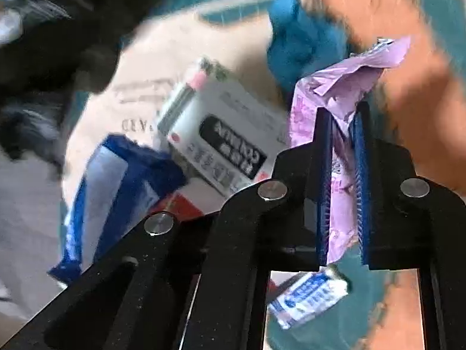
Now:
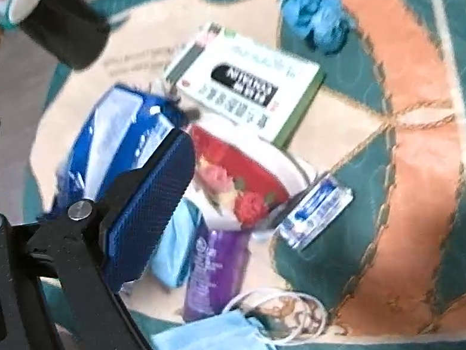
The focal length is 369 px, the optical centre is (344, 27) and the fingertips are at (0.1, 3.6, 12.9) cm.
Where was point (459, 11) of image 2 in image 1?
out of view
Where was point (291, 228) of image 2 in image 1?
[280, 310]
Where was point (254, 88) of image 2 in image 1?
[241, 153]
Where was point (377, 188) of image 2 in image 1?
[376, 284]
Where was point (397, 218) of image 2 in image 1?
[393, 320]
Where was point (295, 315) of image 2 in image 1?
out of view
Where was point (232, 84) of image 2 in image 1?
[219, 145]
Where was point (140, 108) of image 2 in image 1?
[125, 173]
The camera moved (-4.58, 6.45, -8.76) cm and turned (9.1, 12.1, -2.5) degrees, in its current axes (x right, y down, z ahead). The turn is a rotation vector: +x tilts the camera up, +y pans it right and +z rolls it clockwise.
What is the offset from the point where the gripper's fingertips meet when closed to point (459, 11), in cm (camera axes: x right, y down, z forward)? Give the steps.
In image 1: out of view, so can't triangulate
Estimated depth ≈ 29.3 cm
Right of the camera ≈ 9.5 cm
Down from the camera ≈ -1.4 cm
Offset = (right, down, depth) − fingertips = (9.5, -1.4, 29.3) − (0.1, 3.6, 12.9) = (9.4, -5.0, 16.4) cm
If I closed now, would that point be between the fingertips? no
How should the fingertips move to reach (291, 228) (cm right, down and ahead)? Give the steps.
In image 1: (280, 310)
Lens distortion: too large to triangulate
Estimated depth ≈ 22.5 cm
Right of the camera ≈ -3.6 cm
Down from the camera ≈ 13.8 cm
Offset = (right, down, depth) − fingertips = (-3.6, 13.8, 22.5) − (0.1, 3.6, 12.9) = (-3.7, 10.2, 9.6) cm
If I closed now, would that point be between the fingertips? no
